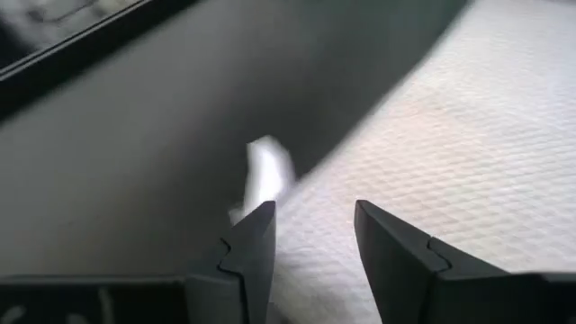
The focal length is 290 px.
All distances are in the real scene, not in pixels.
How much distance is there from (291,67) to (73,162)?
0.616 feet

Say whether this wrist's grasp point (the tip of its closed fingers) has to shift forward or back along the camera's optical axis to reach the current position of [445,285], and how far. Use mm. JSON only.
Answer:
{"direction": "back", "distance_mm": 55}

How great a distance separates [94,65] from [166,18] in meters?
0.104

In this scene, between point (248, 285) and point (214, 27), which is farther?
point (214, 27)

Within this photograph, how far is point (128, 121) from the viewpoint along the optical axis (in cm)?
23.6

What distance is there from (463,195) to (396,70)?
0.122 metres

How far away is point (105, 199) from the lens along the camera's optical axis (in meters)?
0.189

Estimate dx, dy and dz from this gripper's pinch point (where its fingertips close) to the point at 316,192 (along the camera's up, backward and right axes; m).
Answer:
(0.003, -0.065, 0.005)

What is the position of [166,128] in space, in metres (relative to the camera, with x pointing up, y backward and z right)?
(0.028, -0.225, -0.096)

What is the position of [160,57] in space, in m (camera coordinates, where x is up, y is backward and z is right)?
(0.109, -0.293, -0.132)

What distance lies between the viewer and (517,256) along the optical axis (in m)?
0.140

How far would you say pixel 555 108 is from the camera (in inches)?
7.70

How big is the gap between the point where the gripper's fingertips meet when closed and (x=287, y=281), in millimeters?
54

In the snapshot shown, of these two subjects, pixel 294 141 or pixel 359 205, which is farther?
pixel 294 141

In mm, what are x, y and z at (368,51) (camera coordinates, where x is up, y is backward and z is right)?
(101, -260, 70)

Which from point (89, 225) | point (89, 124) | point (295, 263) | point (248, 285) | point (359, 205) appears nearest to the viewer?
point (248, 285)

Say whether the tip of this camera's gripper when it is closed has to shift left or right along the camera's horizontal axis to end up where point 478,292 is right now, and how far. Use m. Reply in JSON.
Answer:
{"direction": "right", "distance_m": 0.020}

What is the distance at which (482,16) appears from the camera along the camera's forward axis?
27.6cm

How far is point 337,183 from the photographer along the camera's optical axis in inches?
6.98

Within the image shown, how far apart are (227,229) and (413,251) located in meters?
0.120

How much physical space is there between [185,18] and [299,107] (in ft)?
0.717

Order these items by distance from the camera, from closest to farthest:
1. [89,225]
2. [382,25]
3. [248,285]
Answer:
[248,285]
[89,225]
[382,25]

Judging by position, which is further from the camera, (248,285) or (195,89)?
(195,89)

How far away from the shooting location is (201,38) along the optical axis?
1.012 feet

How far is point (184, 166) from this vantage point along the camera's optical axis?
0.199 meters

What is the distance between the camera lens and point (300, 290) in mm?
142

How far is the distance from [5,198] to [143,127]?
0.330 ft
